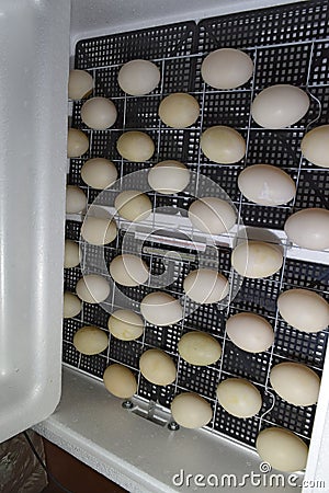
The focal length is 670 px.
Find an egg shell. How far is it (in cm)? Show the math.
Position in the image: (280, 106)
Edges: (251, 114), (308, 98)
Size in pixels = √((308 − 251)² + (114 − 98)²) = 59 px
Physical size ≈ 5.9 cm
Distance from the camera = focal length × physical size / size in pixels = 670 × 5.9 / 59 = 67.0 cm
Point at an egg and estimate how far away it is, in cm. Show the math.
Position in the image: (267, 185)
Edges: (238, 178), (295, 192)
Size in pixels = √((295 − 238)² + (192 − 178)²) = 59 px
Physical size ≈ 6.0 cm
Distance from the camera = focal length × physical size / size in pixels = 670 × 6.0 / 59 = 68.1 cm
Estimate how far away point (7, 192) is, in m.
0.703
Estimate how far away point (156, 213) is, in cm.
79.6
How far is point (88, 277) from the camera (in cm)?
84.2
